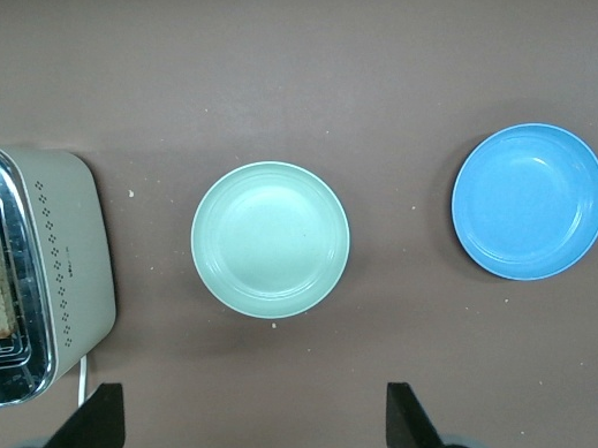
[request] Give me the depth of the spot at <328, 377>. Answer in mm. Number only.
[reply] 608
[request] Tell me how far into the scene the spot at <536, 312> sits, measured from the camera. Answer in mm. Number only.
[reply] 608
[request] Let me check the distance from the spot at <328, 377> to the spot at <305, 250>. Answer in mm. Number only.
[reply] 179
[request] What is the true 3D distance from the spot at <288, 138> to the spot at <530, 78>? Answer in mm. Number only.
[reply] 319
[request] Tell me the distance from the viewpoint to the spot at <530, 78>. Answer in mm. Number only.
[reply] 576
[request] Under 800 mm from the camera, the spot at <184, 145>?
[reply] yes
[request] Estimate depth: the spot at <288, 138>. Answer in mm. Number only.
[reply] 572
[request] From where this photo was taken, how far away is the spot at <305, 250>? Answer in mm. Number only.
[reply] 580
